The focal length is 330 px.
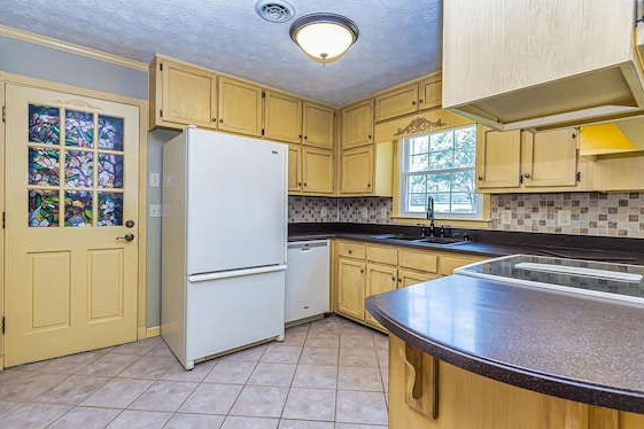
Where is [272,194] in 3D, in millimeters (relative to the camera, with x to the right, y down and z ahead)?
(-389, -160, 2625)

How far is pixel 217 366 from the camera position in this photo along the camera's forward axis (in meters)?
2.30

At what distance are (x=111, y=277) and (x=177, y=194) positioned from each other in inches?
35.3

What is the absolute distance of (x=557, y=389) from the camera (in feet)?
1.58

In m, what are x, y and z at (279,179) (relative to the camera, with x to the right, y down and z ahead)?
(-0.34, -0.28, 2.66)

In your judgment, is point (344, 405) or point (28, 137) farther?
point (28, 137)

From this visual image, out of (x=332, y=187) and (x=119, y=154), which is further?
(x=332, y=187)

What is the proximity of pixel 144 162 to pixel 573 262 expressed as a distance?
2.95 meters

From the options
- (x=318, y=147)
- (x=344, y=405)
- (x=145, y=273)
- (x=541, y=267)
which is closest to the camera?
(x=541, y=267)

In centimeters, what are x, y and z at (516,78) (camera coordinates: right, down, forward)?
(45, -31, 75)

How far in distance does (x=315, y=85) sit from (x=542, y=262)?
2.34 m

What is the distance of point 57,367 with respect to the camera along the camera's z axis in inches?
88.5

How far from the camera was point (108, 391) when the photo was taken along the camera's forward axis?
1.97 m

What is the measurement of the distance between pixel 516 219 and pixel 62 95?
11.4 ft

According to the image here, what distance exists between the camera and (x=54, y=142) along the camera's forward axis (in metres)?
2.39

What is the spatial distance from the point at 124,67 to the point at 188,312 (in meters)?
1.98

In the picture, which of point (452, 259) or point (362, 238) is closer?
point (452, 259)

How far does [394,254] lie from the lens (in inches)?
106

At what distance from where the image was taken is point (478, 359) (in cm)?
56

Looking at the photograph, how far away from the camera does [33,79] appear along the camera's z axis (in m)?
2.31

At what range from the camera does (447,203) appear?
3.03 metres

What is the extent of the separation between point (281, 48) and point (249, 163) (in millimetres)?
850

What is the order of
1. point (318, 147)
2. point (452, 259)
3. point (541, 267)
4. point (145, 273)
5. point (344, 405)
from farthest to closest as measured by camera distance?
1. point (318, 147)
2. point (145, 273)
3. point (452, 259)
4. point (344, 405)
5. point (541, 267)
